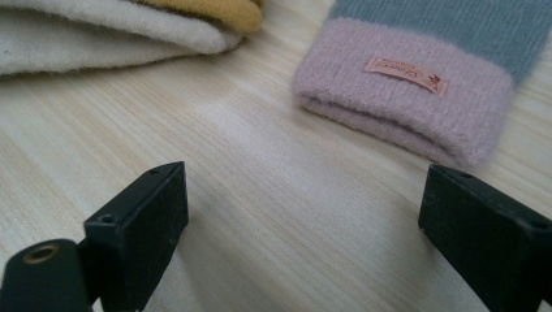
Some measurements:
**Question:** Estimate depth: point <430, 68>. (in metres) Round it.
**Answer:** 0.11

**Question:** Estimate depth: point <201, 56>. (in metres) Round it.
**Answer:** 0.14

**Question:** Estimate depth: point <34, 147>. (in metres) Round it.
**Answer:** 0.12

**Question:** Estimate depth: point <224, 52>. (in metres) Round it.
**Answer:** 0.14

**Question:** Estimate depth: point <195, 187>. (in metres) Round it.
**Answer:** 0.11

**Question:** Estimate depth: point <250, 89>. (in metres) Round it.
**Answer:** 0.13

